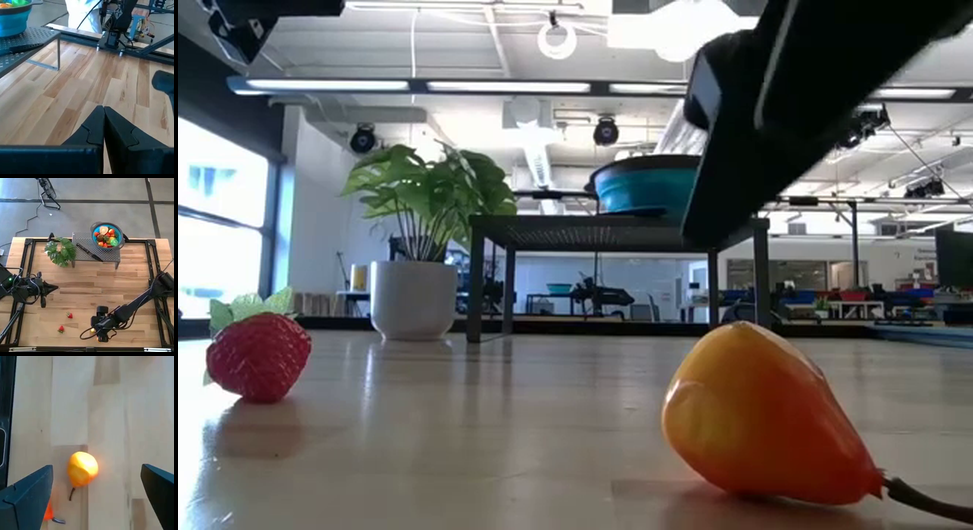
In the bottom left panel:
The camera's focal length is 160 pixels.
(1) how far is the hand from the yellow-orange pear at [82, 468] at the finger tips
(Unit: centimeters) Leave out the unit.
Solution: 4
